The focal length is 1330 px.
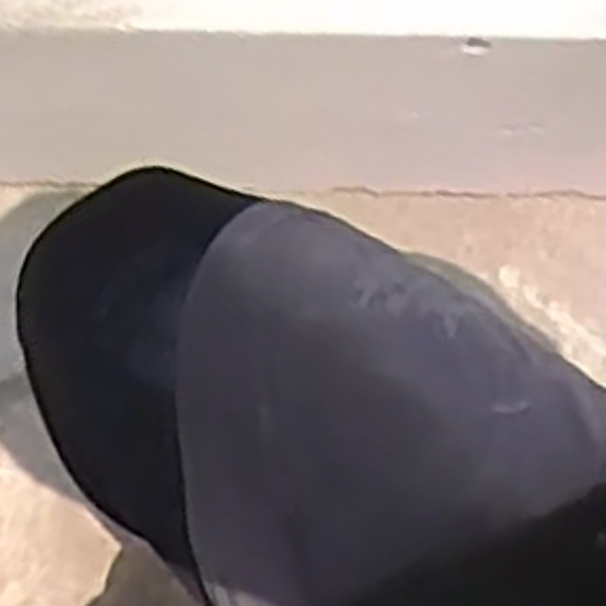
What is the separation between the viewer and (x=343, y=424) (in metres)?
0.54

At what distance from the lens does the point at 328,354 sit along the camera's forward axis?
0.56m

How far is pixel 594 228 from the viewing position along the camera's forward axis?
896 millimetres

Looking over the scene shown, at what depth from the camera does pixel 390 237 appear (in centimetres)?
90.6

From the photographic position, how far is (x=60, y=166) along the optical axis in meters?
0.87

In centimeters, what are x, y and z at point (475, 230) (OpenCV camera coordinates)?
(11.7, -4.9, 90.4)

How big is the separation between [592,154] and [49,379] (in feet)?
1.38

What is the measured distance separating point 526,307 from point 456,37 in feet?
0.74

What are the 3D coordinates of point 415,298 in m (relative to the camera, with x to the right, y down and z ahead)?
(0.048, -0.002, 0.574)

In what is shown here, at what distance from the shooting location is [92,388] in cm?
57.4

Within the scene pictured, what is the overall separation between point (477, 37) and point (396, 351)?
24.4cm

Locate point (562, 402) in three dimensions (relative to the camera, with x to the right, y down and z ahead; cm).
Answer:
(10.5, 4.0, 54.6)

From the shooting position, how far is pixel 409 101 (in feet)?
2.60

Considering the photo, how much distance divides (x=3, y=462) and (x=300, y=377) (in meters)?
0.36

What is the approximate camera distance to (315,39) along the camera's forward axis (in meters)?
0.73

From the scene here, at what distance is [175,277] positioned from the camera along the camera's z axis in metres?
0.59
